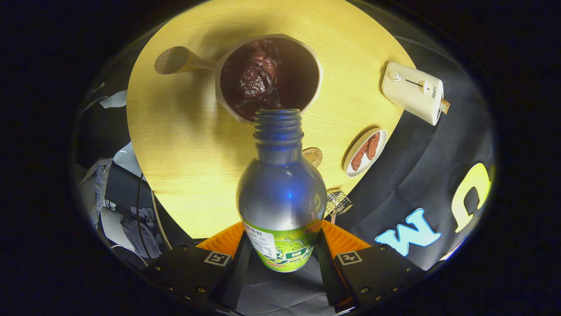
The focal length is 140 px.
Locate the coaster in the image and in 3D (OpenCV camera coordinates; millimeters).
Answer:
[314, 155], at (71, -22, 338)

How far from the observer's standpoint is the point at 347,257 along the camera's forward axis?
64mm

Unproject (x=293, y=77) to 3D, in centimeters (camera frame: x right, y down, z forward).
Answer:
(1.0, -11.1, 13.4)

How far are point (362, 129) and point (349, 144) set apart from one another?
6.5cm

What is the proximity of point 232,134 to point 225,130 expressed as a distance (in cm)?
1.5

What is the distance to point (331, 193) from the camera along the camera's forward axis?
1.593ft

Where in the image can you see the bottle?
[280,193]

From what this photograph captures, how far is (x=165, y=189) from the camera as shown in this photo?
0.230 m

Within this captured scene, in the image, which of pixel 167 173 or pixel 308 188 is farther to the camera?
pixel 167 173

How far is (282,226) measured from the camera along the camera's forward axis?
0.077 meters

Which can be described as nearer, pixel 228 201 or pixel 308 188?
pixel 308 188

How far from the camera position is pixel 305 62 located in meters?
0.103

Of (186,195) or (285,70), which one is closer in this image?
(285,70)

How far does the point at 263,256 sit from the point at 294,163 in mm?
110

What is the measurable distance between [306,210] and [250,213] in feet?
0.110

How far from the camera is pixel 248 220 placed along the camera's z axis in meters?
0.083

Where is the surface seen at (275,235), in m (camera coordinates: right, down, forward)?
(-0.006, 0.053, 0.081)

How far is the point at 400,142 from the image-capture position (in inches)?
19.17

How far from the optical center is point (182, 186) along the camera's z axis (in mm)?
243
